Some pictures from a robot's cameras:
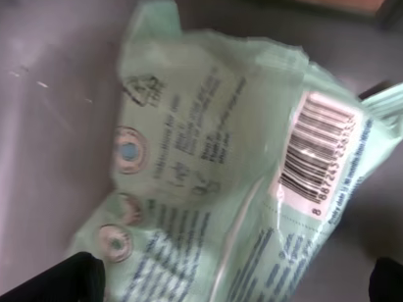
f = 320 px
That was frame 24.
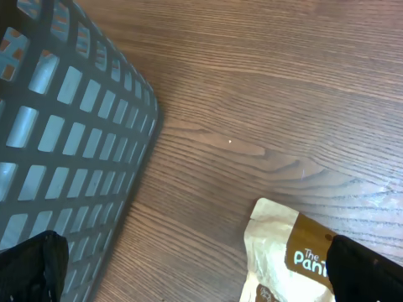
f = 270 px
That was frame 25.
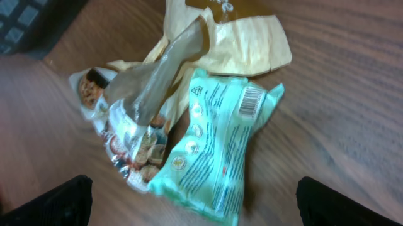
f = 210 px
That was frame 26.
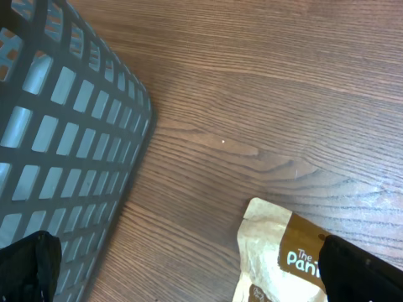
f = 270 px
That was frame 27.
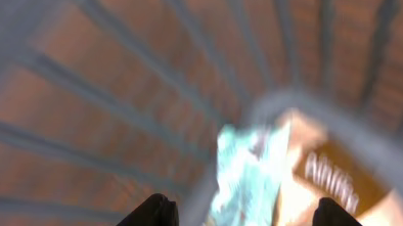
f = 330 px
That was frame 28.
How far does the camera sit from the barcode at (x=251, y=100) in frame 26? approx. 16 cm
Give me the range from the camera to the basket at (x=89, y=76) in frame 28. approx. 18 cm
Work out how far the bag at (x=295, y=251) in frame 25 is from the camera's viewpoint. approx. 26 cm
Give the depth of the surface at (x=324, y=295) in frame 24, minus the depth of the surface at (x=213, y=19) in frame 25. -27 cm
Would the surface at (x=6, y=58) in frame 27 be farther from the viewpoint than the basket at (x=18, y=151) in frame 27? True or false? false
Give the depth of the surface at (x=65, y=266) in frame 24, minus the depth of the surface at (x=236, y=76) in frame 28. -19 cm
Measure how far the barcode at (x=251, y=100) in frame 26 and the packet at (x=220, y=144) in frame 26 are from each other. approx. 4 cm
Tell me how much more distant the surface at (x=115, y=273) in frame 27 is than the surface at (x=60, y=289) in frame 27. approx. 9 cm
